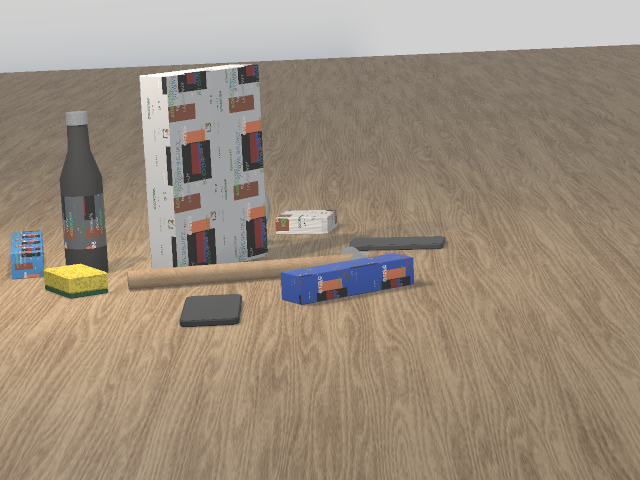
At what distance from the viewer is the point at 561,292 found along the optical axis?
7.026ft

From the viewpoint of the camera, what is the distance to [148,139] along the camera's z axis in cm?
233.5

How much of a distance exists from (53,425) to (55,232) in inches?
46.79

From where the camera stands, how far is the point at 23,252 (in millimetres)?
2397

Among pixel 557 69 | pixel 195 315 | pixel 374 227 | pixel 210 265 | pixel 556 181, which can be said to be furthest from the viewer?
pixel 557 69

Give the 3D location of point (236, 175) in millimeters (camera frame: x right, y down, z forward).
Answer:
(-120, -93, 2424)

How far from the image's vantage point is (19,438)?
1597mm

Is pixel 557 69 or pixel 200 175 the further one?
pixel 557 69

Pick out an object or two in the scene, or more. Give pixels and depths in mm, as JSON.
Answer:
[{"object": "sponge", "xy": [75, 281], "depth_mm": 2242}]

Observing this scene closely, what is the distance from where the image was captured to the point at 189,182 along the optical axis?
234.7cm

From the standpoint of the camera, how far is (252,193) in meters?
2.455

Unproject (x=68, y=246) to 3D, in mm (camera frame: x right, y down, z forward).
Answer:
(-356, 9, 2394)

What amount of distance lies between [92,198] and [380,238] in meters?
0.448

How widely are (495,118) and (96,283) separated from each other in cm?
216.9

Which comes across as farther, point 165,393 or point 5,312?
point 5,312

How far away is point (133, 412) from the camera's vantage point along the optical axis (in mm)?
1670

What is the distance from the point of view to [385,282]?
7.241 feet

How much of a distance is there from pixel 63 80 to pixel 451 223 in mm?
3829
